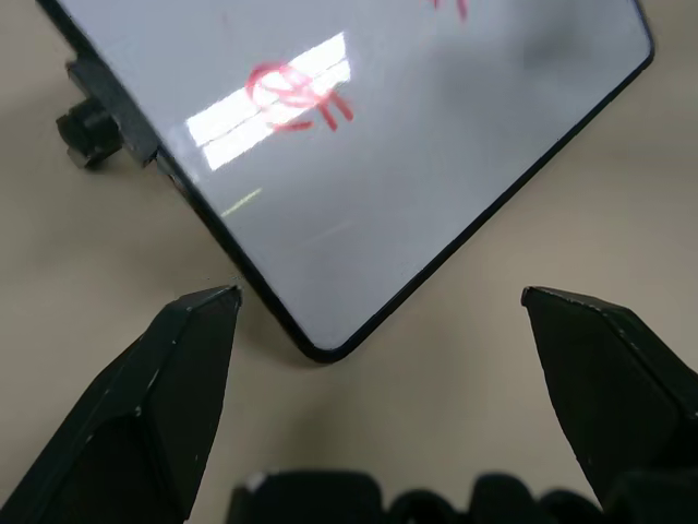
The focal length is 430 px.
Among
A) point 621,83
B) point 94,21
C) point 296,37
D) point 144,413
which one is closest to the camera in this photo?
point 144,413

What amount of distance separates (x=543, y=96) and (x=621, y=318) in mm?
168

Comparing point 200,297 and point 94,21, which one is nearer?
point 200,297

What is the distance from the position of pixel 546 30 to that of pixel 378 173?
124mm

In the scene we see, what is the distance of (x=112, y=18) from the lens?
0.410ft

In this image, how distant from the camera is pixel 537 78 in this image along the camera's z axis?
205 millimetres

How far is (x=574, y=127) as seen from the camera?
224 millimetres

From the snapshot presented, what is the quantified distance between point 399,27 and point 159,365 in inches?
6.31

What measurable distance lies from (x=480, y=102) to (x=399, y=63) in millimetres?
43

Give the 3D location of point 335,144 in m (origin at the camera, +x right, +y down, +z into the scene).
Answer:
(-0.005, -0.044, 0.158)

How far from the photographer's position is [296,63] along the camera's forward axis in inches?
5.94

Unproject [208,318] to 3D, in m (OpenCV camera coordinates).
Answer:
(-0.027, 0.010, 0.082)

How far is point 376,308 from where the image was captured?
16.3 cm

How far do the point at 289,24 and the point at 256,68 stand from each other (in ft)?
0.070

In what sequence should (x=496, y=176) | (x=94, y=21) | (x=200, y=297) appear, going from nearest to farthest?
(x=200, y=297) → (x=94, y=21) → (x=496, y=176)

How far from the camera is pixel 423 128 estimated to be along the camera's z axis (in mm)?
176

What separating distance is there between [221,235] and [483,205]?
0.113 meters

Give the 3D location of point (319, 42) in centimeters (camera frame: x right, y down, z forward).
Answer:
(-1.1, -8.0, 15.5)

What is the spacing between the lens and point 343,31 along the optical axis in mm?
159

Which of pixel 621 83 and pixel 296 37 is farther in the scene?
pixel 621 83

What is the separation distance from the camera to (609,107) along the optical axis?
23.7 cm

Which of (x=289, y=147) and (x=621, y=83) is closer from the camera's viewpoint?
(x=289, y=147)

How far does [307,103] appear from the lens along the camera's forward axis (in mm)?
153
